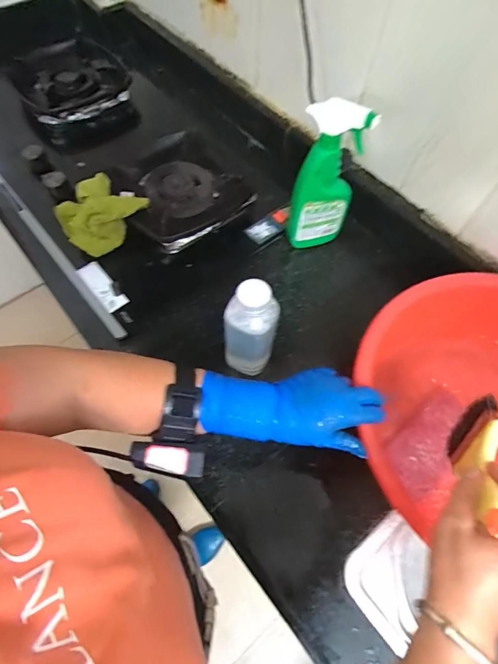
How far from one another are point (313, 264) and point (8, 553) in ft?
1.941

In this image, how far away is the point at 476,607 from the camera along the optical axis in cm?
25.3

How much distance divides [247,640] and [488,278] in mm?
1200

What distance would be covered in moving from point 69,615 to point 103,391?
0.163 meters

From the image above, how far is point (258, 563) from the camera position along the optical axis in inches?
18.22

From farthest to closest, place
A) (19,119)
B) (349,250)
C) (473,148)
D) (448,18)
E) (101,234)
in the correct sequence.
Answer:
(19,119) → (349,250) → (101,234) → (473,148) → (448,18)

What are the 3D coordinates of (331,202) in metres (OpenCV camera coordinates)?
(0.135, -0.211, 0.598)

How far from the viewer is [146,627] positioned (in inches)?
8.55

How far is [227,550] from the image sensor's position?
118.8 centimetres

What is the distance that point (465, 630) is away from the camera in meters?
0.251

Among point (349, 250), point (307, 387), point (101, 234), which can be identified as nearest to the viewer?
point (307, 387)

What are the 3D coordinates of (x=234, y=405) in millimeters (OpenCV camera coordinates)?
(-15, 73, 366)

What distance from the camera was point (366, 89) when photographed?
56.4cm

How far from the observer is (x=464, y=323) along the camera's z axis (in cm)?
54.0

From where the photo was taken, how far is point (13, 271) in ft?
3.668

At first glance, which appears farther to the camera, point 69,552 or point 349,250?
point 349,250

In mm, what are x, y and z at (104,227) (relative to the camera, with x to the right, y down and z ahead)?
(-245, -177, 621)

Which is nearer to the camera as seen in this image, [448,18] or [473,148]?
[448,18]

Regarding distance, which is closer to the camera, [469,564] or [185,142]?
[469,564]

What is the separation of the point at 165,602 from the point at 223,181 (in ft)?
2.118

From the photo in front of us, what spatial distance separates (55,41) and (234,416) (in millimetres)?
1009

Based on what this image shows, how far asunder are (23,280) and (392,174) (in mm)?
1092

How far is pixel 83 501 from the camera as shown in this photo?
9.05 inches
